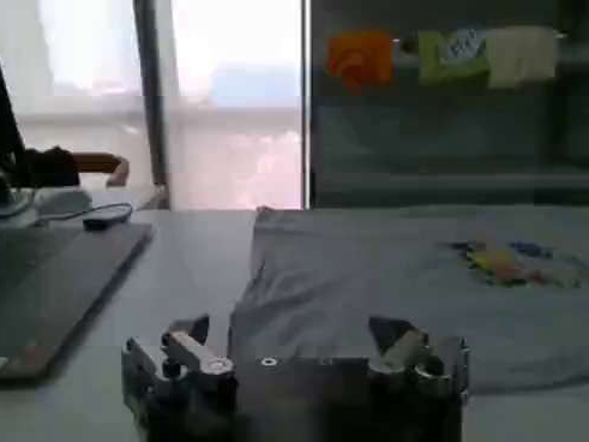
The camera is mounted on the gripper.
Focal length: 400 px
Relative to the camera, point [122, 162] sits at a depth of 61.2 in.
The estimated depth of point [454, 71] from the camera is 45.5 in.
The distance from point [454, 71] to point [122, 162] is 48.2 in.
Point [484, 63] and point [326, 269] differ in depth, and the closer of them is point [326, 269].
The distance from the camera to point [455, 263] is 19.5 in.
Point [115, 185] lies at a distance from point [484, 63] of about 48.3 in.
